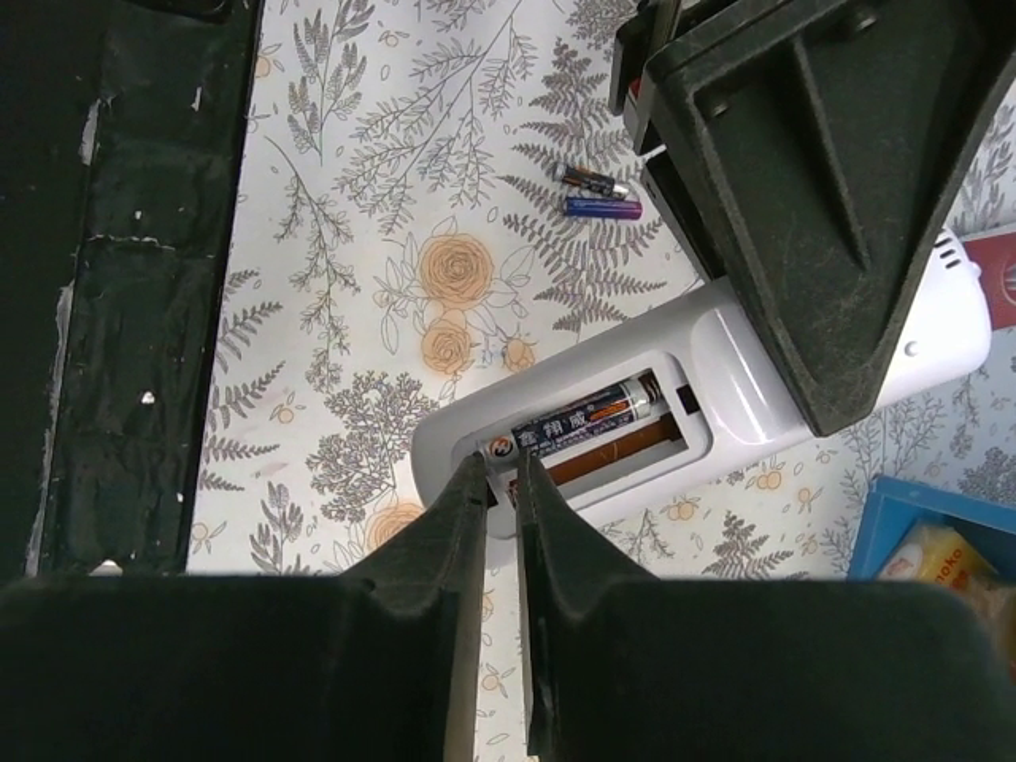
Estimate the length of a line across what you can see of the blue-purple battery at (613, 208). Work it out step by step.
True size ≈ 4.4 cm
Opposite edges: (564, 206), (641, 210)
Size in the image = √((641 - 564)² + (210 - 206)²) = 77 px
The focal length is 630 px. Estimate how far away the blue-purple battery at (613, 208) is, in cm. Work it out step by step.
Distance from the camera = focal length · true size / size in the image = 630 · 4.4 / 77 = 36.0 cm
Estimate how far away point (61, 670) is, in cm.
3.1
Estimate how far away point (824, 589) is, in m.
0.034
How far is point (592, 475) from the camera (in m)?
0.152
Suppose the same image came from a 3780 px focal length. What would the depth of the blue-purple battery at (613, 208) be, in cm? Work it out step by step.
Distance from the camera = focal length · true size / size in the image = 3780 · 4.4 / 77 = 216.0 cm
